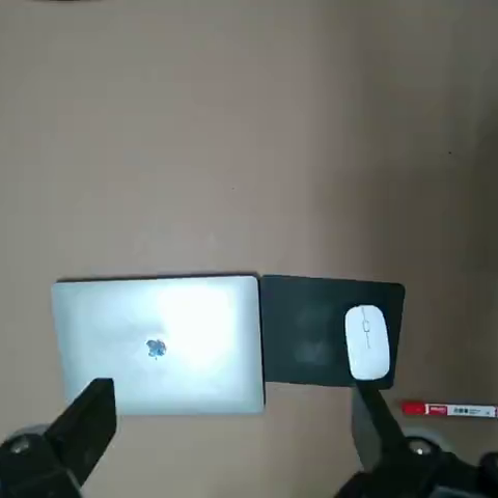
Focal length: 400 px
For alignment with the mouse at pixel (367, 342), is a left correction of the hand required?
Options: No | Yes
No
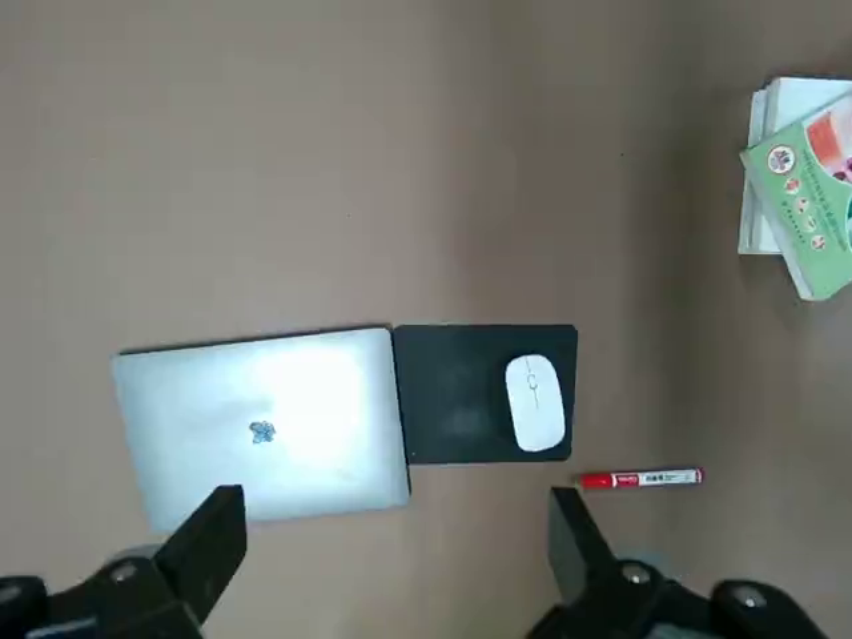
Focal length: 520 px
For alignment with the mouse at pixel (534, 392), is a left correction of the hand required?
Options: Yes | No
No
